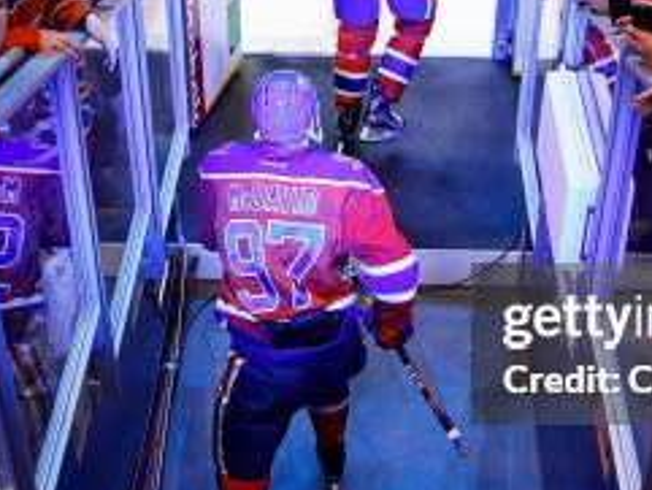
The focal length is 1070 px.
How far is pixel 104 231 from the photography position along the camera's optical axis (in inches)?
112

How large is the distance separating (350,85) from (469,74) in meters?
0.86

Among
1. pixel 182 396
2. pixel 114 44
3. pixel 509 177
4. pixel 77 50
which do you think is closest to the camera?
pixel 77 50

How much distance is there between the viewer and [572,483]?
2.61 meters

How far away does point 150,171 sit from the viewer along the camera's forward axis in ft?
10.0

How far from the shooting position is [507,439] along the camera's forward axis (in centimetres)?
319

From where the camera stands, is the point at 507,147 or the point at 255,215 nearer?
the point at 255,215

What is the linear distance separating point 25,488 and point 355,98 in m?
2.62

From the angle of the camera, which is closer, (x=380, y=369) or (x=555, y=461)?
(x=555, y=461)

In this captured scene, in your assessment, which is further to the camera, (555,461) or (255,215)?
(555,461)

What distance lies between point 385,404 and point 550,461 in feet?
1.88

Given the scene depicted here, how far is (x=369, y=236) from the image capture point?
2.32m

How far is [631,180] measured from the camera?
221 cm

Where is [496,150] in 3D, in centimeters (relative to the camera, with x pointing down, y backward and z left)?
(-38, -430, -69)

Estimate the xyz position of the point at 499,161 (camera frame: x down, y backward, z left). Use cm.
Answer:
(-33, -423, -68)

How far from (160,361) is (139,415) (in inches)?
13.8

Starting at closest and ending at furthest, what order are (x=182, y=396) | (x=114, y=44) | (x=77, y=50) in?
(x=77, y=50)
(x=114, y=44)
(x=182, y=396)

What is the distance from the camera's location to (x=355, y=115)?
4.27 m

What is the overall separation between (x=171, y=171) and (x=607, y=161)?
1.72 m

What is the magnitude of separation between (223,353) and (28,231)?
1333 millimetres

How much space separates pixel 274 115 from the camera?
7.43 ft

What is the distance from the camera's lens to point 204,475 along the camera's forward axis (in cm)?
309

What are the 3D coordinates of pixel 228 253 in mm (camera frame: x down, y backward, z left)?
(16, -2340, 212)
